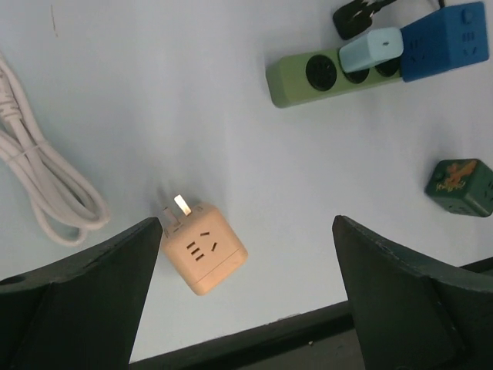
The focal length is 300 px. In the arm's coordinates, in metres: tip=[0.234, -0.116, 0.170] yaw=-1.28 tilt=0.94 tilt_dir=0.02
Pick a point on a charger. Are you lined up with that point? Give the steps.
Charger: at (201, 244)
Where the gripper would land if lowered vertically: (199, 209)
Error right in the image ~ -0.001 m
Error up in the image ~ -0.029 m
Image right, in the arm's axes = (cos(yaw), sin(yaw)) = (cos(-1.28), sin(-1.28)) = (0.287, -0.958)
Image up, in the arm's axes = (-sin(yaw), cos(yaw)) = (0.958, 0.287)
Move = error right * image right + error up * image up = -0.001 * (0.287, -0.958) + (-0.029) * (0.958, 0.287) = (-0.028, -0.007) m
Target = tip + move = (0.234, -0.116) + (-0.028, -0.007) = (0.206, -0.123) m
Length of the move = sqrt((-0.028)**2 + (-0.007)**2) = 0.029 m
Lined up (within 0.02 m)? 0.029 >= 0.02, so no
